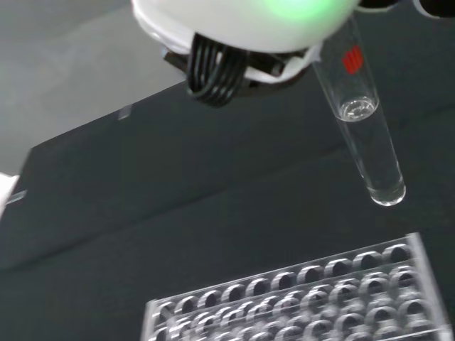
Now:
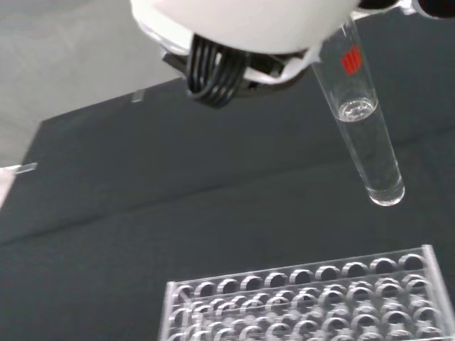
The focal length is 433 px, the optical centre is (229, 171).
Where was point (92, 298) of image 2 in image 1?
[80, 323]
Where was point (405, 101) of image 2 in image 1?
[386, 87]
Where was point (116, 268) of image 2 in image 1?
[104, 290]
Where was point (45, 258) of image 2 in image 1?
[35, 286]
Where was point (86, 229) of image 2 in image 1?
[73, 252]
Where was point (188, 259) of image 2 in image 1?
[175, 273]
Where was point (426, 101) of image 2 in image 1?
[407, 84]
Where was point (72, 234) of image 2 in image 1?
[60, 259]
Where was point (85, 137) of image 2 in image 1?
[71, 160]
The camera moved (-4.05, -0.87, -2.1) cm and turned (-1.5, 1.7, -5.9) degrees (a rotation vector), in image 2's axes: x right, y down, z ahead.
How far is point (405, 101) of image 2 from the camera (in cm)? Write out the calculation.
Match in image 1: (386, 87)
Lens distortion: small
With the camera's turn undone = (386, 87) rotated by (1.5, -1.7, 5.9) degrees = (381, 92)
Shift in x = 381 − 405 = -24 px
Pixels from centre = 381 − 229 = 152 px
Depth = (focal length × move right − pixels from centre × move ahead) ÷ shift = (433 × (-4.05) − 152 × (-2.1)) ÷ (-24) = (-1753.65 − (-319.2)) ÷ (-24) = -1434.45 ÷ (-24) = 59.8 cm
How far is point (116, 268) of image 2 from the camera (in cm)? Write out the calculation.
Match in image 1: (104, 290)
Lens distortion: small
With the camera's turn undone = (104, 290) rotated by (1.5, -1.7, 5.9) degrees = (80, 265)
Shift in x = 80 − 116 = -36 px
Pixels from centre = 80 − 229 = -149 px
Depth = (focal length × move right − pixels from centre × move ahead) ÷ shift = (433 × (-4.05) − (-149) × (-2.1)) ÷ (-36) = (-1753.65 − 312.9) ÷ (-36) = -2066.55 ÷ (-36) = 57.4 cm
